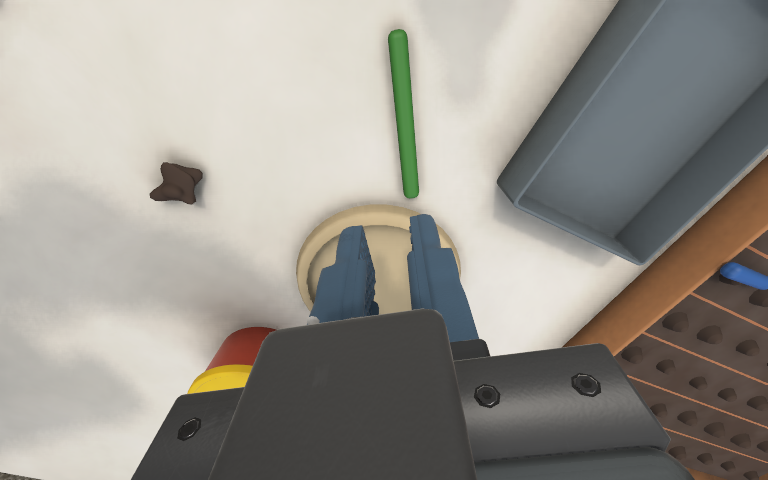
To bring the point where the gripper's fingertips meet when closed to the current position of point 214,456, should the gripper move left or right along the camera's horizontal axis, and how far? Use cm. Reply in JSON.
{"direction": "left", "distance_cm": 3.6}

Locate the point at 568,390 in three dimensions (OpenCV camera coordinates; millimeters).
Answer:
(34, 27, 61)

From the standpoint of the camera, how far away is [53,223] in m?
0.298

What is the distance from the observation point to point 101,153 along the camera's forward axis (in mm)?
266

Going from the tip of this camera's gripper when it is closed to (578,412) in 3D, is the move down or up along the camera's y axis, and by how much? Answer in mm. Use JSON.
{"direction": "down", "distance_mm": 27}

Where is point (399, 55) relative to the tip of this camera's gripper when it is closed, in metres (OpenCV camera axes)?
(0.007, -0.124, 0.064)

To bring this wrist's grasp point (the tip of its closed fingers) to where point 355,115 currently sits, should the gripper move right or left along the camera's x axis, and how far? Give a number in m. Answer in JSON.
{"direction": "left", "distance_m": 0.025}

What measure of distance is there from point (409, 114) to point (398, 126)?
0.46 inches

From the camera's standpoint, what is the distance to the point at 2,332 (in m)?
0.366

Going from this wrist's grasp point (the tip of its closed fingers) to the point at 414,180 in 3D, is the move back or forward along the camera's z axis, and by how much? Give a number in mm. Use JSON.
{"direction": "forward", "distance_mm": 109}

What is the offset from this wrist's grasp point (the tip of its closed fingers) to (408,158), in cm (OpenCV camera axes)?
(1.5, -6.5, 10.0)

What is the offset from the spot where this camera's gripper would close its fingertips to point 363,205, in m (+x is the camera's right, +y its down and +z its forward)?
(-0.021, -0.032, 0.133)

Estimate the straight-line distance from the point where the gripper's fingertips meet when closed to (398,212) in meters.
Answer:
0.128

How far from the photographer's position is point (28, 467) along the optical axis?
513 millimetres

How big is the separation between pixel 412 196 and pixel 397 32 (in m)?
0.115

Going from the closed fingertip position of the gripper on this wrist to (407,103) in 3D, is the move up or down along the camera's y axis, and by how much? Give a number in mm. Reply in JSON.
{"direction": "up", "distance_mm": 99}

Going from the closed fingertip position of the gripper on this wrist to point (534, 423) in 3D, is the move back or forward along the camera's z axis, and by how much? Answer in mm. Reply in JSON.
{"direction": "back", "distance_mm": 101}

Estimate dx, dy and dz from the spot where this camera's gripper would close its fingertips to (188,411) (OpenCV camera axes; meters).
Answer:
(-0.046, 0.035, -0.085)

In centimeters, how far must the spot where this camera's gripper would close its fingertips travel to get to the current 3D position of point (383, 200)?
13.6
